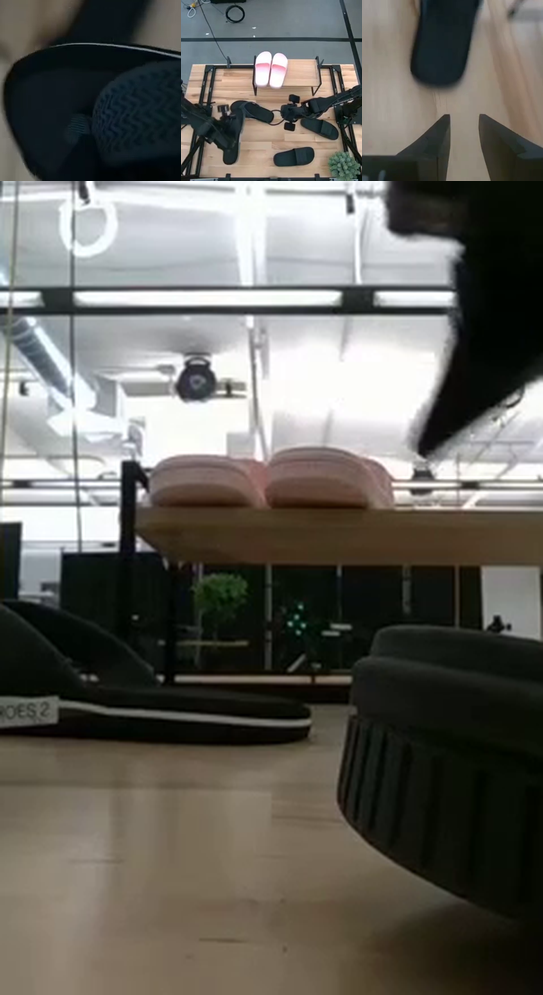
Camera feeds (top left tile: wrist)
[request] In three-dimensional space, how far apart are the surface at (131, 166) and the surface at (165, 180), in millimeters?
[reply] 11
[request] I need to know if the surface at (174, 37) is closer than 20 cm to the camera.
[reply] no
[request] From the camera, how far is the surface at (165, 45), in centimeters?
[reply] 33
